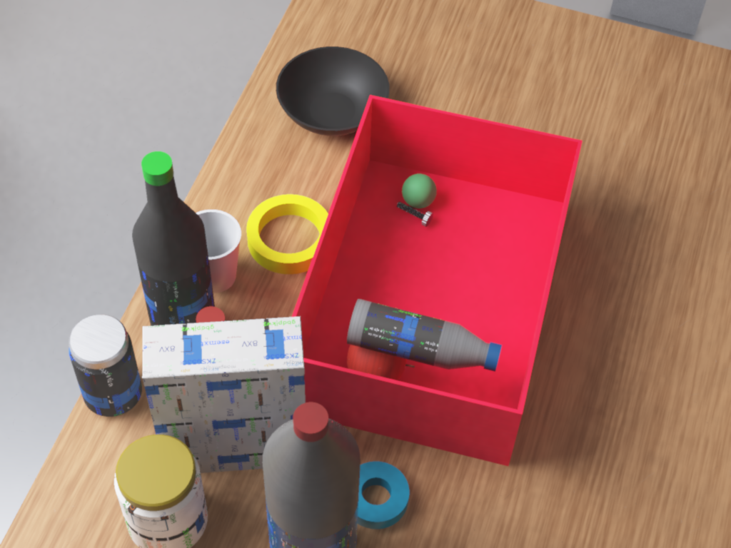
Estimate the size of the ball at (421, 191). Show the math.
Actual size: about 4.2 cm
Opposite edges: (402, 191), (436, 191)
Apparent size = 436 - 402 = 34 px
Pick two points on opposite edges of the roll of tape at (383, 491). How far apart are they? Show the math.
Actual size: about 7.2 cm
Opposite edges: (382, 528), (385, 462)
Apparent size = sqrt((385 - 382)^2 + (528 - 462)^2) = 66 px
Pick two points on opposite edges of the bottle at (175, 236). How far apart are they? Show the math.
Actual size: about 7.4 cm
Opposite edges: (133, 243), (205, 232)
Apparent size = sqrt((205 - 133)^2 + (243 - 232)^2) = 73 px
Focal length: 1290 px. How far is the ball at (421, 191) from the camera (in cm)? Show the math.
Depth = focal length * actual size / apparent size = 1290 * 4.2 / 34 = 159.4 cm
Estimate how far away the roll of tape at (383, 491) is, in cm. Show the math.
Depth = focal length * actual size / apparent size = 1290 * 7.2 / 66 = 140.7 cm
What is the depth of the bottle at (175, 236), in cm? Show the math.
Depth = focal length * actual size / apparent size = 1290 * 7.4 / 73 = 130.8 cm
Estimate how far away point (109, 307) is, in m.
2.549
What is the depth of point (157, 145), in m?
2.785
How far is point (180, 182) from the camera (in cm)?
273.0
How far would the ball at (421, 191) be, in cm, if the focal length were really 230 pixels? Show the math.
Depth = focal length * actual size / apparent size = 230 * 4.2 / 34 = 28.4 cm
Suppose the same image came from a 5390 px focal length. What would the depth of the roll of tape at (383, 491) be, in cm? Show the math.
Depth = focal length * actual size / apparent size = 5390 * 7.2 / 66 = 588.0 cm
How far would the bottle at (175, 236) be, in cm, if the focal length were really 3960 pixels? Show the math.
Depth = focal length * actual size / apparent size = 3960 * 7.4 / 73 = 401.4 cm
